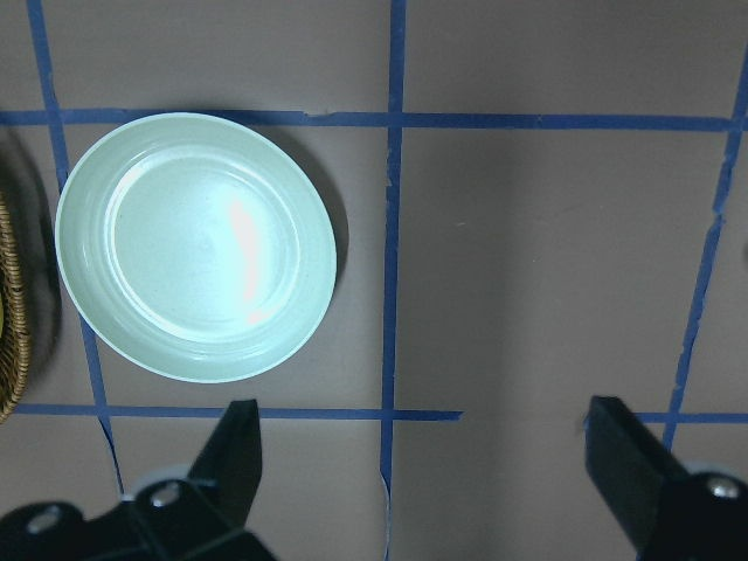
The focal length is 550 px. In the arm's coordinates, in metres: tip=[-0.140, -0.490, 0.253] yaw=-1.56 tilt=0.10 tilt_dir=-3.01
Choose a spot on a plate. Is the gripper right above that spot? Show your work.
Plate: pixel (193, 230)
Spot straight below the gripper: (401, 225)
Offset right in the picture ≈ -0.152 m
Offset up in the picture ≈ 0.001 m
Picture right, in the arm's axes = (cos(yaw), sin(yaw)) = (cos(-1.56), sin(-1.56)) = (0.011, -1.000)
Picture up, in the arm's axes = (-sin(yaw), cos(yaw)) = (1.000, 0.011)
Move = offset right × picture right + offset up × picture up = -0.152 × (0.011, -1.000) + 0.001 × (1.000, 0.011) = (-0.001, 0.152) m
New position = tip + move = (-0.140, -0.490) + (-0.001, 0.152) = (-0.141, -0.338) m
Length of the move = √((-0.001)² + 0.152²) = 0.152 m
Lined up (within 0.02 m)? 0.152 ≥ 0.02, so no
